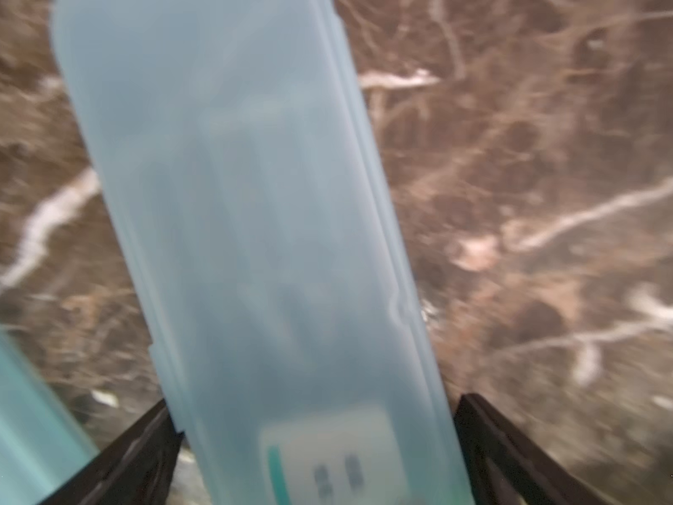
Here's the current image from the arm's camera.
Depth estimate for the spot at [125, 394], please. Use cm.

9.1 cm.

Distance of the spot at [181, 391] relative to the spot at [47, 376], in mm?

My estimate is 46 mm.

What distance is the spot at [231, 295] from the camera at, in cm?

About 9.1 cm from the camera.

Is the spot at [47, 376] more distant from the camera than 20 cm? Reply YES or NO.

NO.

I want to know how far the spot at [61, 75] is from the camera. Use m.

Roughly 0.083 m.

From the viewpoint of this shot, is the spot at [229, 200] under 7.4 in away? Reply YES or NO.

YES.

